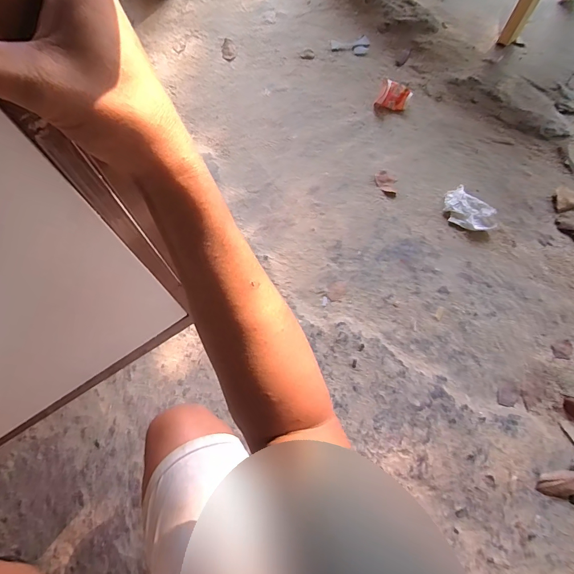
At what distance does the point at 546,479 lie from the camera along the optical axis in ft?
2.513

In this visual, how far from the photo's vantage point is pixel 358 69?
118.6cm

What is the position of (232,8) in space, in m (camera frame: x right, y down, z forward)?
(-0.192, -0.978, 1.304)

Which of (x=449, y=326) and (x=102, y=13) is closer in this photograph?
(x=102, y=13)

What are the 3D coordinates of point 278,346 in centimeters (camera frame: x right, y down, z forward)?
(-0.7, 4.5, 28.1)

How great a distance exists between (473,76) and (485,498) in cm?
113.9

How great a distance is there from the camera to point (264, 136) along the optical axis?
1100 mm

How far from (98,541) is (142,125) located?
87.8 cm

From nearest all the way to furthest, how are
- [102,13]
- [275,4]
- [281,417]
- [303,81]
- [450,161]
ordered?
[102,13], [281,417], [450,161], [303,81], [275,4]

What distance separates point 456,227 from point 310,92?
2.014 ft

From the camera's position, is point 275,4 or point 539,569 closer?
point 539,569

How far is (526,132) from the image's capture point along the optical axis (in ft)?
3.458

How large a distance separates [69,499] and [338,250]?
0.837 meters

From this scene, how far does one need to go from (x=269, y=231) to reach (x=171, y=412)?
0.555m

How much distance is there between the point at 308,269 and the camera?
3.126 ft

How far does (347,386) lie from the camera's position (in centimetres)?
83.7

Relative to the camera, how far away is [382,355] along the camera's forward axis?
0.865 m

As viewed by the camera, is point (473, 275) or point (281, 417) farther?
point (473, 275)

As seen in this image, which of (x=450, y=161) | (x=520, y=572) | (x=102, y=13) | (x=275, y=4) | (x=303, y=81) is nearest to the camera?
(x=102, y=13)

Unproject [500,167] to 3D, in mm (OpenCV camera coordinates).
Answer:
(592, -331, 1046)

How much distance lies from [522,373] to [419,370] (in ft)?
0.755

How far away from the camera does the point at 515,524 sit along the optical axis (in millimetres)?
738

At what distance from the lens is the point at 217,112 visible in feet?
3.726
